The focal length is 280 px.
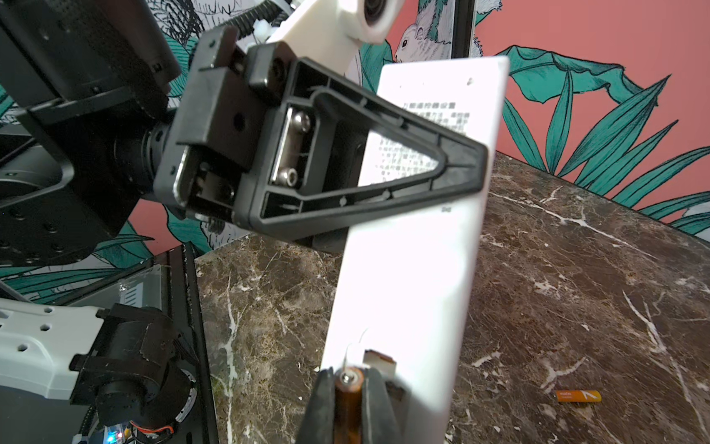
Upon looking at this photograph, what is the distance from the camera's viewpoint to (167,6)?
0.40 meters

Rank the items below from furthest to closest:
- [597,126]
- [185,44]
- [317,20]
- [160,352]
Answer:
[597,126]
[185,44]
[160,352]
[317,20]

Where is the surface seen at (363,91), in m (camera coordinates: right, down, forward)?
(0.003, -0.046, 0.106)

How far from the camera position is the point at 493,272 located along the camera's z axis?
0.44 meters

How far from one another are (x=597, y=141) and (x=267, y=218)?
663mm

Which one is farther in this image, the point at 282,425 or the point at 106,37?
the point at 282,425

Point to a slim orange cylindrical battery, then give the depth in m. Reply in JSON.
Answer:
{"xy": [346, 418], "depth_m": 0.080}

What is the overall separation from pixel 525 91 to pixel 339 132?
0.66 meters

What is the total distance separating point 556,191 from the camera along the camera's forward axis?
558mm

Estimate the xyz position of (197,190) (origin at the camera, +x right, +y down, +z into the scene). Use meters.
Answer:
(-0.058, -0.011, 0.101)

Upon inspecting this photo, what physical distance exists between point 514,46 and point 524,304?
0.50 meters

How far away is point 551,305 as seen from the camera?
15.45 inches

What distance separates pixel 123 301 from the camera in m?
0.49

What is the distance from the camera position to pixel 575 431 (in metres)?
0.29

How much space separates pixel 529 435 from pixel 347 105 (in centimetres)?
36.2

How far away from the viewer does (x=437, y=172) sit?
0.10m

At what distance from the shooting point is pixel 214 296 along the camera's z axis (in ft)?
1.56

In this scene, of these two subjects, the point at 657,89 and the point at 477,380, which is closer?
the point at 477,380
